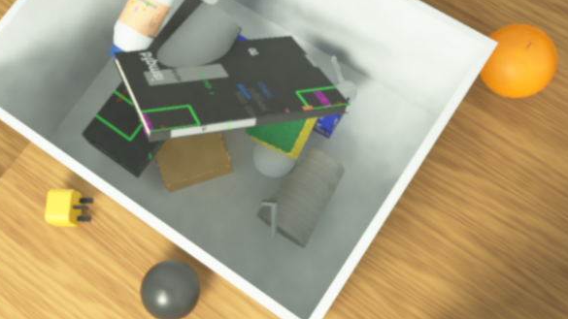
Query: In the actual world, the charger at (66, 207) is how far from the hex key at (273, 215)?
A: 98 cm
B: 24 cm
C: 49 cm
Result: B
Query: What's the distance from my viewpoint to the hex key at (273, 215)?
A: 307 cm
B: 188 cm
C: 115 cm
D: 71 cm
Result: D
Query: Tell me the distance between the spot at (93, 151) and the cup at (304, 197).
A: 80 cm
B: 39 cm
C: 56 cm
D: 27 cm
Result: D
